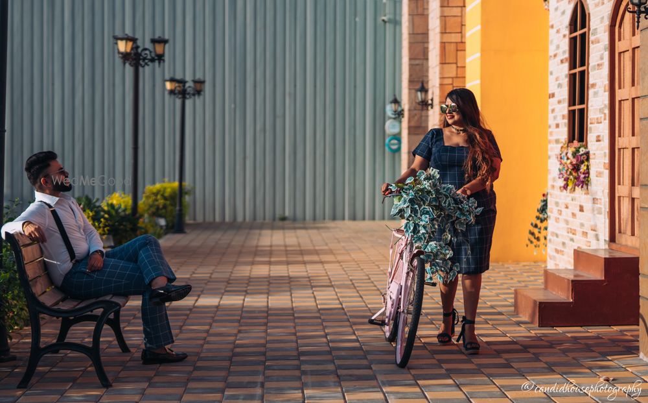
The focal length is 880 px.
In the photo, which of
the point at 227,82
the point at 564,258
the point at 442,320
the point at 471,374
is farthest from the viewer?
the point at 227,82

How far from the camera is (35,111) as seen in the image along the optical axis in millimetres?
20641

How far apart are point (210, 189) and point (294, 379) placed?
15.9 metres

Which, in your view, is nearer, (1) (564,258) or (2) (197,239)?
(1) (564,258)

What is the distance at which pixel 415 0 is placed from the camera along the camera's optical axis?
15711 mm

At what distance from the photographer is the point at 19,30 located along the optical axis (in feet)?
67.6

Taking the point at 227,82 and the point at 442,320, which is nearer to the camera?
the point at 442,320

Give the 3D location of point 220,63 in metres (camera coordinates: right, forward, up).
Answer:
(-2.43, 20.61, 3.25)

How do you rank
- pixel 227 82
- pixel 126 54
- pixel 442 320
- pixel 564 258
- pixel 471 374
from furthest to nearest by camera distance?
pixel 227 82 → pixel 126 54 → pixel 564 258 → pixel 442 320 → pixel 471 374

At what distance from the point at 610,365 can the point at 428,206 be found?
1440 mm

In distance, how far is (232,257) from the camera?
12188mm

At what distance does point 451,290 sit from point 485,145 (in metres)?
0.98

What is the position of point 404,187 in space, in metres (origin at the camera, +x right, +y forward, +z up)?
(0.50, 5.44, 0.09)

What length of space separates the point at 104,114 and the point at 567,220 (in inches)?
560

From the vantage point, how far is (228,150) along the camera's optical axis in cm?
2058

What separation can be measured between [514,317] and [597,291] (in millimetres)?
715

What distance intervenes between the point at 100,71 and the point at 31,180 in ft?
52.3

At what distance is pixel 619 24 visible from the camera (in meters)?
7.49

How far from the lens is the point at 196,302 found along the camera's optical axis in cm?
788

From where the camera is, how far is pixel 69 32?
20.6 metres

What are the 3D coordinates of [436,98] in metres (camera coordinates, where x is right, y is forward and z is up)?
(1.66, 12.98, 1.52)

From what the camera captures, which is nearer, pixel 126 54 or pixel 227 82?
pixel 126 54

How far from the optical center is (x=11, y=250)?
20.5 feet
